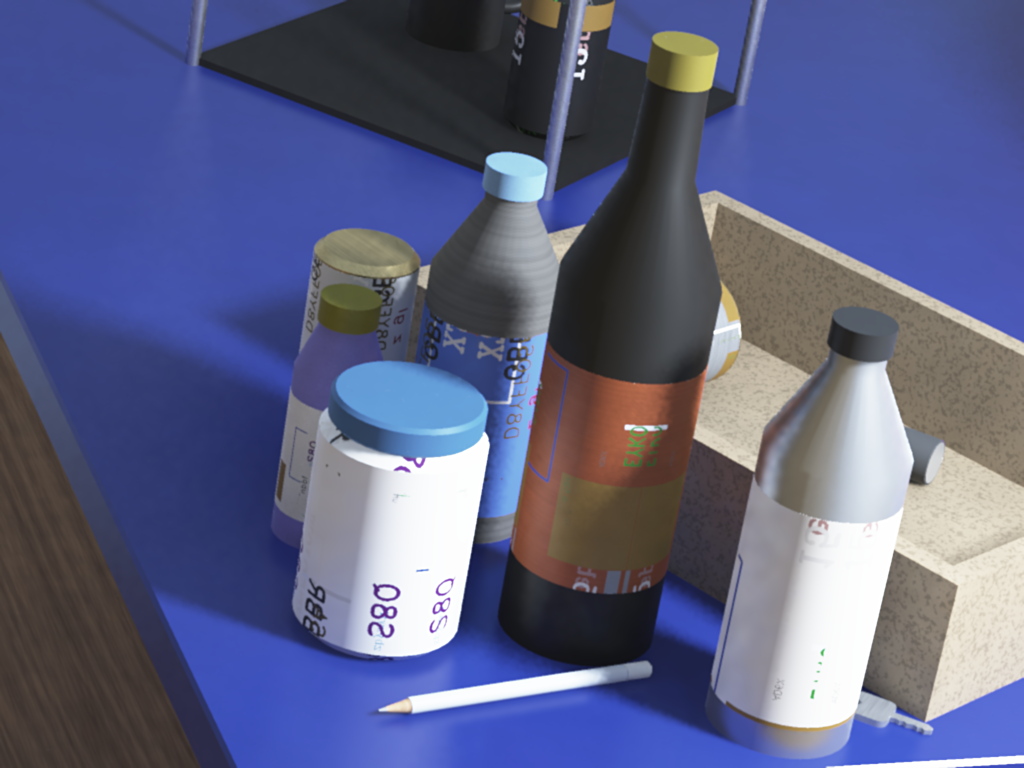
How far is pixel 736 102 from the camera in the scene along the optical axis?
2318 mm

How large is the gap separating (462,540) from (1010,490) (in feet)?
1.324

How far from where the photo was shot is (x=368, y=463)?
4.978ft

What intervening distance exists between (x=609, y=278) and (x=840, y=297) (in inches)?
16.07

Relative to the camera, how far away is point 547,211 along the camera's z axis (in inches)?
82.32

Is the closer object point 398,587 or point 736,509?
point 398,587

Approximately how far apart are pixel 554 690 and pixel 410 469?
0.427ft

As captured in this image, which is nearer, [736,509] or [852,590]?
[852,590]

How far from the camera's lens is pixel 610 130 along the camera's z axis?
222.1 centimetres

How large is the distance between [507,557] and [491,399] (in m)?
0.084

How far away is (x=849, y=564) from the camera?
1.500 metres

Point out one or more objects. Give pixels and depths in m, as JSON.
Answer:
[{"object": "bottle", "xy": [619, 390], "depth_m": 1.527}]

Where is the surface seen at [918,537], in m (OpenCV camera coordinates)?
(0.213, 0.080, 1.759)

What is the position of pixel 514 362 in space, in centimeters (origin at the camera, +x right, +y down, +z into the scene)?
(0.1, -1.1, 164.1)

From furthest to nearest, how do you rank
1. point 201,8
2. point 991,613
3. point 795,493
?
point 201,8 > point 991,613 > point 795,493

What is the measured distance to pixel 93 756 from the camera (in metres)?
2.625

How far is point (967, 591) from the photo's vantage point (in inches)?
61.76

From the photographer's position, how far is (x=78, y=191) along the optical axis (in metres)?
2.004
